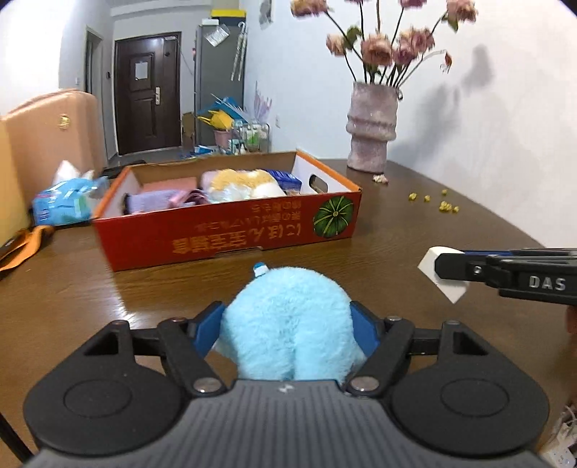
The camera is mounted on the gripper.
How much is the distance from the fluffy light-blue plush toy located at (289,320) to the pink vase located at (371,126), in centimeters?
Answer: 61.6 centimeters
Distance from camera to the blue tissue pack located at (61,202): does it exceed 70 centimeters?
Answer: no
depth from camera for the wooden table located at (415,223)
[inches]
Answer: 16.8 inches
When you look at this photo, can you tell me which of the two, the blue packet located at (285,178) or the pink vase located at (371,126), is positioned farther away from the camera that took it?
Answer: the pink vase
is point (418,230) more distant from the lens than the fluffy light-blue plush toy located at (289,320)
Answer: yes
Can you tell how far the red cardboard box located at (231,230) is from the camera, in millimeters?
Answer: 297 millimeters
